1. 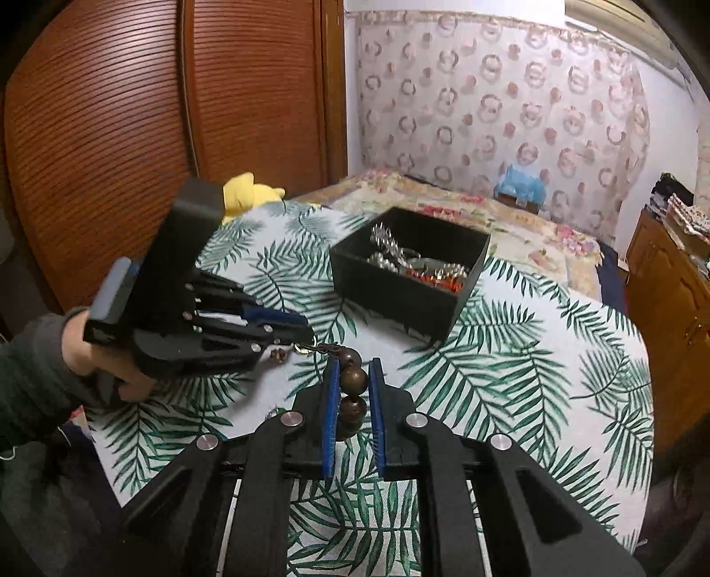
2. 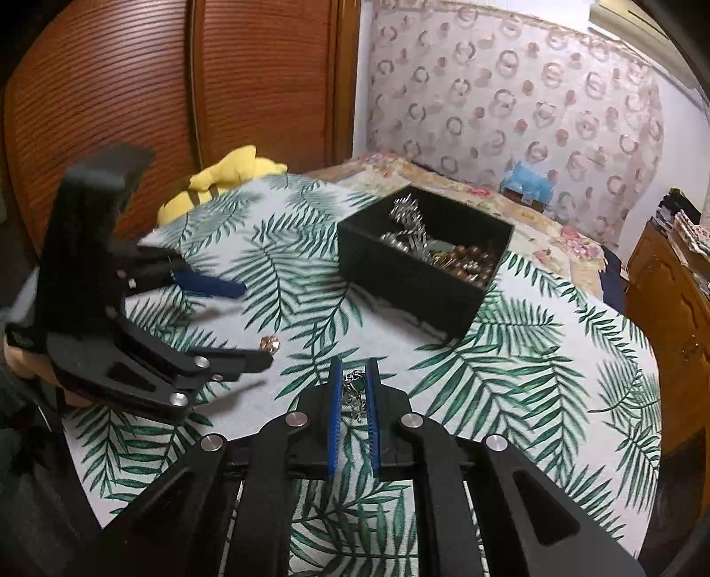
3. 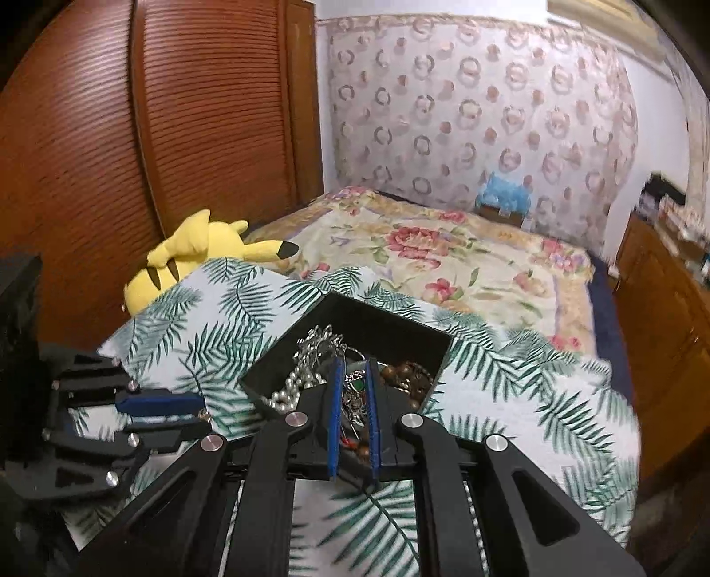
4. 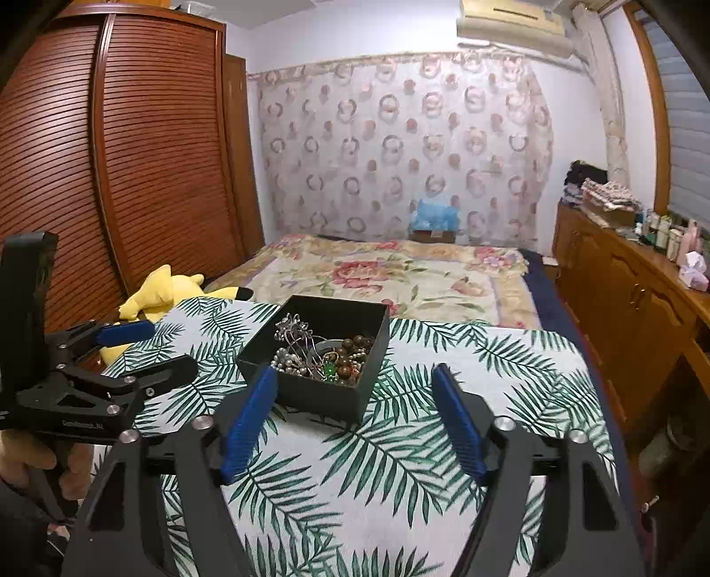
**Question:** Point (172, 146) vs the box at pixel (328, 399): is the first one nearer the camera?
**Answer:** no

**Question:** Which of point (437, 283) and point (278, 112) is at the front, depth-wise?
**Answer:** point (437, 283)

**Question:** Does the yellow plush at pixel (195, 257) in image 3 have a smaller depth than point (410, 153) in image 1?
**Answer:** yes

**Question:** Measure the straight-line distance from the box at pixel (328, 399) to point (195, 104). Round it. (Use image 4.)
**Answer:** 138 cm

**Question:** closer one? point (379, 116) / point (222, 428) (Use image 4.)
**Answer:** point (222, 428)

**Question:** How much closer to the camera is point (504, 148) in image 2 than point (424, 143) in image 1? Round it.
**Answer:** 33 cm

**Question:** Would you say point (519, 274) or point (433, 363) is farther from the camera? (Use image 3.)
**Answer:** point (519, 274)

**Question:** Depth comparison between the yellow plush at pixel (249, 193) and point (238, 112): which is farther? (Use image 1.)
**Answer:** point (238, 112)

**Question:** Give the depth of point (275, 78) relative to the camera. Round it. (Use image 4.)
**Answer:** 167 cm

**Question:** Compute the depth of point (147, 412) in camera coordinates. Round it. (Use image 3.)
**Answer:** 12 cm

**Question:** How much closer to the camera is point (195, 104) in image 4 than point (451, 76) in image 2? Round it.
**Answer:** 51 cm

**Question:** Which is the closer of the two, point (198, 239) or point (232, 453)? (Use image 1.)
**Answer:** point (232, 453)

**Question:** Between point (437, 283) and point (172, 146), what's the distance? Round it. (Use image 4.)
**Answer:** 127 cm

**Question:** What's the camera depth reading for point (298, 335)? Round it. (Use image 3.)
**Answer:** 25 cm

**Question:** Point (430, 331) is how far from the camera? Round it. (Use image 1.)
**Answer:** 24 cm

